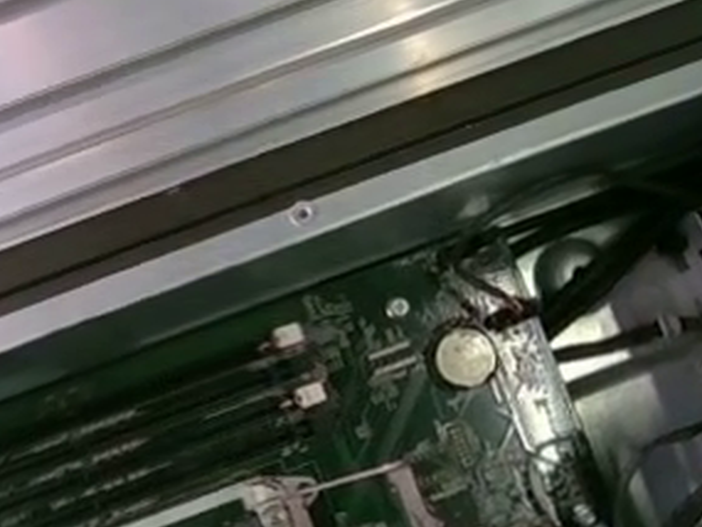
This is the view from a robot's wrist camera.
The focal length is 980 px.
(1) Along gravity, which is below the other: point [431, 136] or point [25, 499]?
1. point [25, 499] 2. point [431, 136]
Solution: 1
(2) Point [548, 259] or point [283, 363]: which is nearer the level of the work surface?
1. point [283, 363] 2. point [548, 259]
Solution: 2
